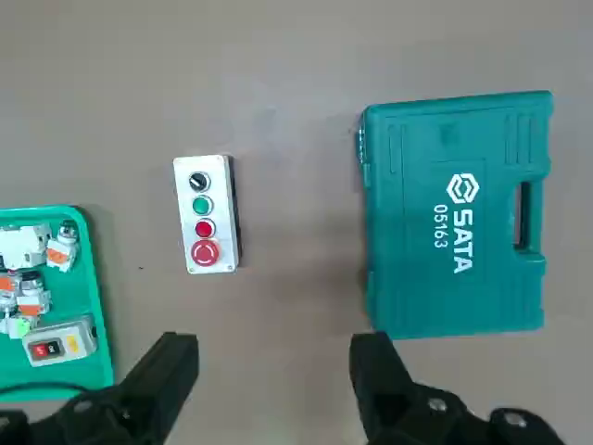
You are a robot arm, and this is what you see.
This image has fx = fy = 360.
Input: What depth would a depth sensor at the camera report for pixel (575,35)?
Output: 52.0 centimetres
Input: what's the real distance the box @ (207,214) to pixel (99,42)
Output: 31.1 centimetres
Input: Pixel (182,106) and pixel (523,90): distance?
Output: 51.5 centimetres
